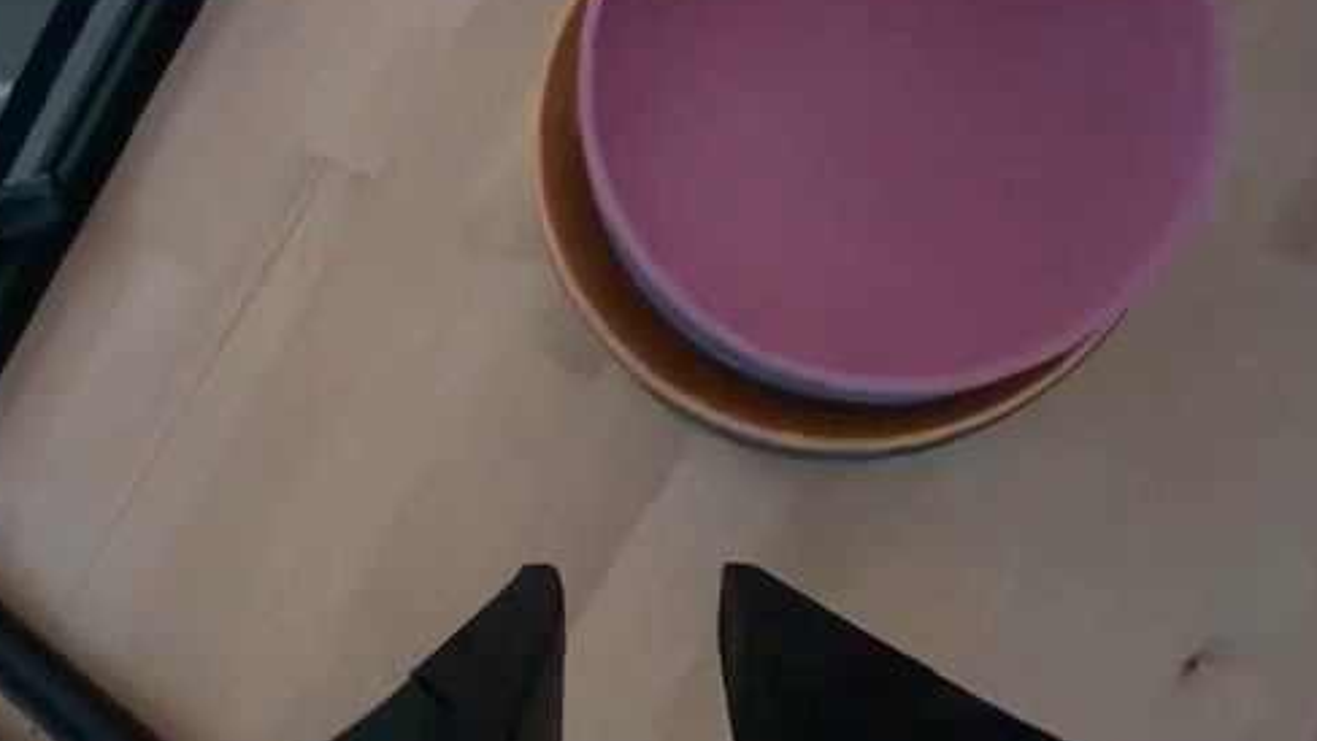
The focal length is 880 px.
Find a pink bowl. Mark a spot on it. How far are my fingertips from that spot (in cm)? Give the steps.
Where the fingertips would meet: at (652, 611), depth: about 11.0 cm
Pink bowl: at (891, 166), depth: about 21.9 cm
Ahead = object depth - fingertip depth = 21.9 - 11.0 = 10.9 cm
Right of the fingertips: about 7.0 cm
Down from the fingertips: about -9.2 cm
Straight-line distance = sqrt(ahead^2 + right^2 + down^2) = sqrt(10.9^2 + 7.0^2 + (-9.2)^2) = 15.9 cm
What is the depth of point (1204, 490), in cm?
28.5
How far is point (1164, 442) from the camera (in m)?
0.289
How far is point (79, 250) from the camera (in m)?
0.410
